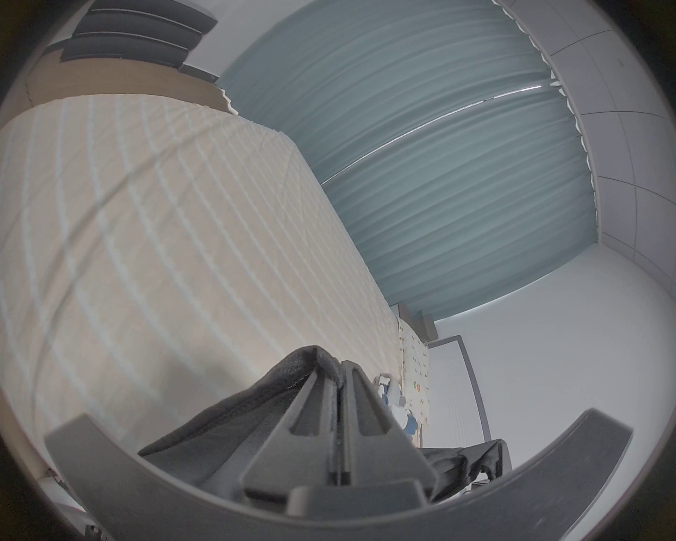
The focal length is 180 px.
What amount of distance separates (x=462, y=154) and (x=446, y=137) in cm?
17.6

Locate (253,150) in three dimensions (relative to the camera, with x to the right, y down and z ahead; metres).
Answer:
(-0.330, -0.470, 0.601)

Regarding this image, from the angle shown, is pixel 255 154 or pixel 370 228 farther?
pixel 370 228

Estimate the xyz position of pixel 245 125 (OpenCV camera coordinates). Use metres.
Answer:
(-0.400, -0.634, 0.615)

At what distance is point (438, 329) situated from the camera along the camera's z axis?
161.8 centimetres

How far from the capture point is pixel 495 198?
1116 mm

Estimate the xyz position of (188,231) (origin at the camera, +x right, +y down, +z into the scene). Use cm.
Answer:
(-29.9, -7.9, 30.0)

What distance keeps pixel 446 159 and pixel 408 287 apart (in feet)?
3.783

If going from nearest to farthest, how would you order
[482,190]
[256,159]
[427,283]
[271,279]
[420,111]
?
[271,279] → [256,159] → [420,111] → [482,190] → [427,283]

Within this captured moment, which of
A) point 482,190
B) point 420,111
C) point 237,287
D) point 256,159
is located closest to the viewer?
point 237,287

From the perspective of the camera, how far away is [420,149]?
44.43 inches

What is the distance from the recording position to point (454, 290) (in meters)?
1.559

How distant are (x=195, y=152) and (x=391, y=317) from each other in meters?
1.402

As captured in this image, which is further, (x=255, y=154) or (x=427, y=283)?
(x=427, y=283)

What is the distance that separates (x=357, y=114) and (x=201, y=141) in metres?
1.217

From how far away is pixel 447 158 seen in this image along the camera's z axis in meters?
1.104

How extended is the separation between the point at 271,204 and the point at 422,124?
127.7cm

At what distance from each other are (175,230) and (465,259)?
1.832 meters

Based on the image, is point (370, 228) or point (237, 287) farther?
point (370, 228)

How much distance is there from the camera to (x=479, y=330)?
51.68 inches

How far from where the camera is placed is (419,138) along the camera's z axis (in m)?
1.095

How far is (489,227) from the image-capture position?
1227 mm

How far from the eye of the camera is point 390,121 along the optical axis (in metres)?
1.086
